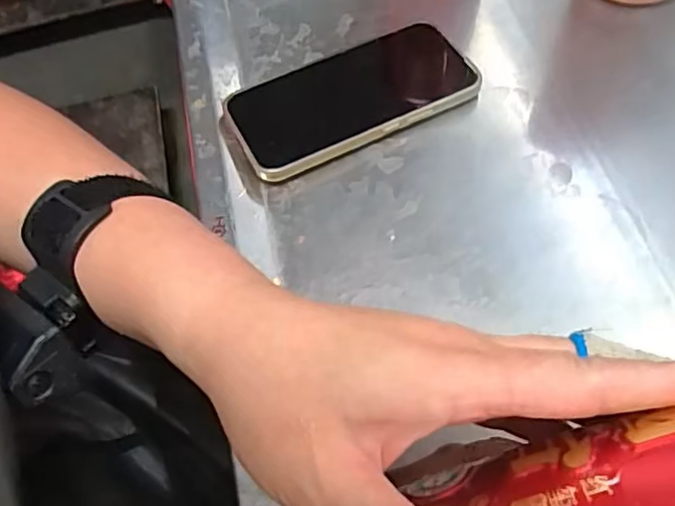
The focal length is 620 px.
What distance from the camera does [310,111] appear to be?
1.305 ft

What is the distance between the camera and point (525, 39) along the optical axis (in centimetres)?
43.5

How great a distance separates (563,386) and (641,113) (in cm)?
27.9

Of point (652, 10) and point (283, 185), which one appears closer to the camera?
point (283, 185)

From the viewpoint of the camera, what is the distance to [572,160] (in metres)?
0.37

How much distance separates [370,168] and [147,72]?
109.6 centimetres

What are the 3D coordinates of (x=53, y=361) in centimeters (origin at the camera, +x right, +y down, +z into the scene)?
(-11.3, 4.3, 24.7)

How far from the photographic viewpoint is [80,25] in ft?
4.50

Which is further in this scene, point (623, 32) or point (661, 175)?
point (623, 32)

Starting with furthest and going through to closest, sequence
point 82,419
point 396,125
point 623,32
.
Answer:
point 623,32
point 396,125
point 82,419

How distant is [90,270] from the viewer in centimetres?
24.6

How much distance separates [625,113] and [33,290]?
35.4 centimetres

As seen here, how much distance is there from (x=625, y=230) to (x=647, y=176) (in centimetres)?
4.3

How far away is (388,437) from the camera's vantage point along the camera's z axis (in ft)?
0.60

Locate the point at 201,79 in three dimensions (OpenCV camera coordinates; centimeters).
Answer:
(-9.2, -11.7, 41.8)

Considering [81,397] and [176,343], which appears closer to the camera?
[176,343]

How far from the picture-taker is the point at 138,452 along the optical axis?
1.156 feet

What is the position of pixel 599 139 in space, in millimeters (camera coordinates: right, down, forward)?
(161, -70, 382)

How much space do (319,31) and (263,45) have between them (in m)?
0.04

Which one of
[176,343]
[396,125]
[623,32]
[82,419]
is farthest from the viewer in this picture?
[623,32]

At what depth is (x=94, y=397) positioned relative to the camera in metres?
0.35

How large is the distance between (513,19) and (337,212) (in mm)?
210

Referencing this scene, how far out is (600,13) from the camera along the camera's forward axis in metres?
0.44
